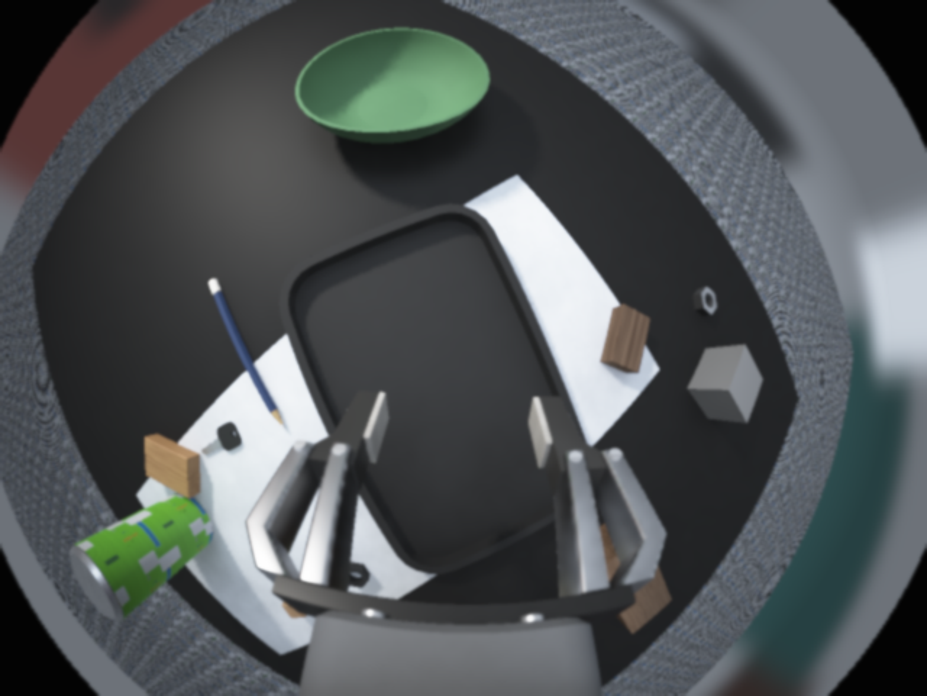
Question: Check whether the block at (726, 383) sits less than 0.53 m away from the jaw tips. (yes/no)
Answer: yes

Question: In the wrist view, how should the gripper be shifted to sit in line with the nut at (358, 580)? Roughly is fine. Reply in plain English.
Answer: Shift it 0.08 m left and 0.17 m down.

Question: In the gripper frame, how far must I translate up or down so I'm aligned with the block at (173, 466)? Roughly is fine. Reply in plain English.
Answer: Shift 0.07 m down to line up.

Question: What lateral correction lines the TCP up with the bowl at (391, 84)? Roughly is fine. Reply in plain English.
Answer: Probably 0.07 m left.

Question: What up/down adjustment of the end effector, in its own frame, centers it on the key? Roughly is fine. Reply in plain English.
Answer: 0.06 m down.

Question: Tell me which way, left or right, the TCP should go for the pencil. Reply in plain English.
Answer: Left, judging by the image.

